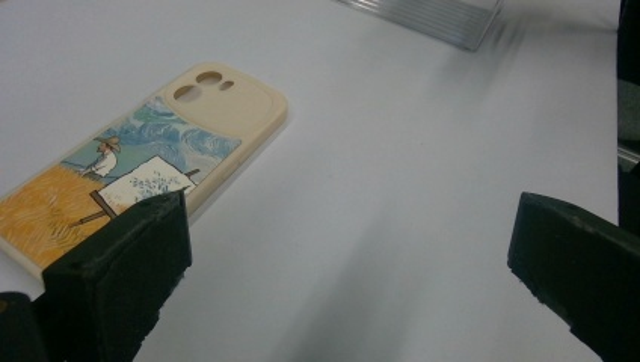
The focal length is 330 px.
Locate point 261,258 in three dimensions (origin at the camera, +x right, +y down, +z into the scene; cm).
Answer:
(-3.2, 4.2, 17.8)

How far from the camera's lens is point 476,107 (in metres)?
0.266

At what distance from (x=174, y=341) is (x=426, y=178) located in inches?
6.80

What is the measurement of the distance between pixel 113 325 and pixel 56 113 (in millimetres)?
228

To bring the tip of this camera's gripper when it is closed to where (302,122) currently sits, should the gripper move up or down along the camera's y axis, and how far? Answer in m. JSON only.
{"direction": "up", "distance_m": 0.050}

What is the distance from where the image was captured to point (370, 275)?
178 millimetres

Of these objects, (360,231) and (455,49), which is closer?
(360,231)

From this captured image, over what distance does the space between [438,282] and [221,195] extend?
5.30 inches

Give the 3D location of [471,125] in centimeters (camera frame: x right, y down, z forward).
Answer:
(11.8, -4.3, 25.4)

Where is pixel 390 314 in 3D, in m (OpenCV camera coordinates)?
(0.036, 0.068, 0.168)

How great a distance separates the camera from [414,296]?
17.4 centimetres

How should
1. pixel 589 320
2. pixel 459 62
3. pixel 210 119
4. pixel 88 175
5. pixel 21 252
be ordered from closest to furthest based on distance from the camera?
pixel 589 320 → pixel 21 252 → pixel 88 175 → pixel 210 119 → pixel 459 62

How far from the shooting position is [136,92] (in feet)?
0.783

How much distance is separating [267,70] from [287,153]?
0.291ft

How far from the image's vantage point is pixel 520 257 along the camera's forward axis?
8.3cm

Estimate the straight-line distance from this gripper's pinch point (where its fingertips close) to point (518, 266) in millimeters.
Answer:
53

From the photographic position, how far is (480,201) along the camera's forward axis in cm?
21.4

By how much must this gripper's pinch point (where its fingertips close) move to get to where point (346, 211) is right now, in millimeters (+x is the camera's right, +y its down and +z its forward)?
(6, 11, 86)

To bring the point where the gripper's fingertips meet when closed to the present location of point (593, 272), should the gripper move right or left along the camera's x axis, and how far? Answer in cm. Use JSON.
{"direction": "right", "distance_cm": 4.6}

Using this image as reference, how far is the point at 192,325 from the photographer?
0.510 feet

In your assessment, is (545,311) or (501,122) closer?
(545,311)

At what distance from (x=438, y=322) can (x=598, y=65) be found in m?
0.322

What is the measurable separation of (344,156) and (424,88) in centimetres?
10.6

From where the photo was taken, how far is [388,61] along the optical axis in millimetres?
291

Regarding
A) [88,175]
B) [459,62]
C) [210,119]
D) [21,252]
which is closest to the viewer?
[21,252]

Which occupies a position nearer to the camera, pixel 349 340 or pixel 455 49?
pixel 349 340

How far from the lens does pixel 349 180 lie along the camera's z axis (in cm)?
21.3
